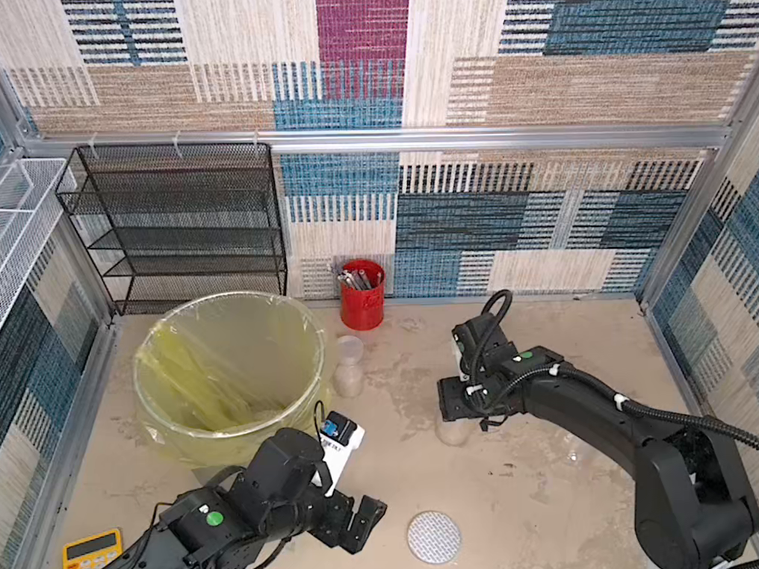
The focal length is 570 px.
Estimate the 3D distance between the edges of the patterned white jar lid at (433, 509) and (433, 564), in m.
0.08
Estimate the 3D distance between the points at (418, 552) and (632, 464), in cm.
42.3
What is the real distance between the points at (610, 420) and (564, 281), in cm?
74.3
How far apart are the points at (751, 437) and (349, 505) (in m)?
0.40
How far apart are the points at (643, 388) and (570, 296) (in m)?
0.28
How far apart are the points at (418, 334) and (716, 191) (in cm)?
60.2
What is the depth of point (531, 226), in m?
1.14
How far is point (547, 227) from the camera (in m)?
1.15
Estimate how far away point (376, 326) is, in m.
1.19
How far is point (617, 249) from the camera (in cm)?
118.2
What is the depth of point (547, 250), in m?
1.18
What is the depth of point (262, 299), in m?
0.86
